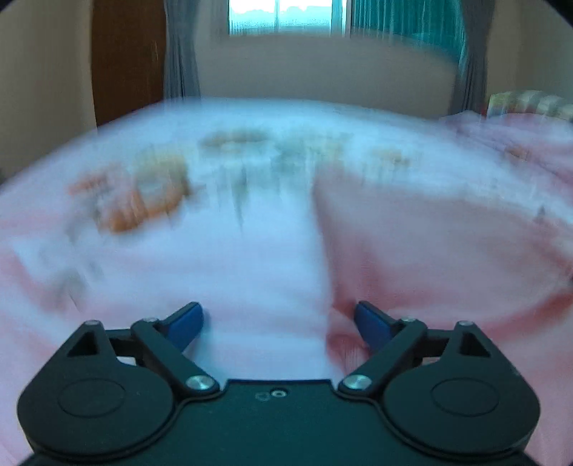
### which is deeper pixel <251, 29> or pixel <348, 344>
pixel <251, 29>

### Report the depth value at pixel <238, 299>. In cm, please. Leave out the unit.
15.6

### i need the depth for pixel <280, 81>
In cm, please. Leave out the unit.
132.3

### Who's farther from the camera here, pixel <124, 61> or pixel <168, 246>?
pixel <124, 61>

### How far back from the lens is pixel <447, 316> (cm)? Leave out the unit.
13.2

### Distance from pixel <348, 344> to pixel <124, 61> (cm)? Leave out the unit.
212.9

